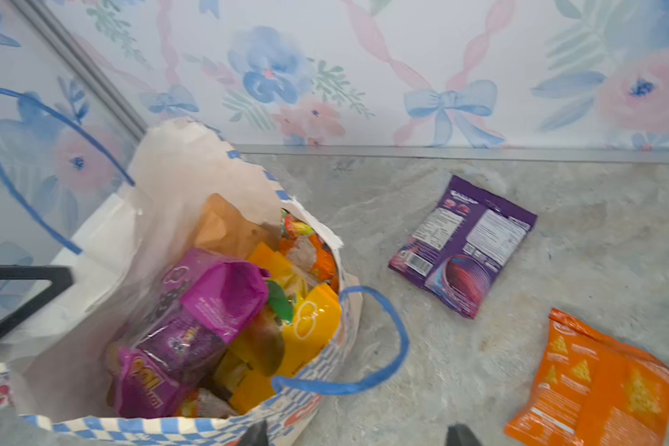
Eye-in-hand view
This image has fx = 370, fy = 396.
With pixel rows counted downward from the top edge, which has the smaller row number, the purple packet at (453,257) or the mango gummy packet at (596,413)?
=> the purple packet
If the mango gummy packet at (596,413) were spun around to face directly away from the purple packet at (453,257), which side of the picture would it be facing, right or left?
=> right
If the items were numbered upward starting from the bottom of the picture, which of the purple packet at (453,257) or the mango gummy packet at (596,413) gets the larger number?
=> the purple packet
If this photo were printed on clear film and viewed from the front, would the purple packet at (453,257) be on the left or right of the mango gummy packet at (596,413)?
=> left
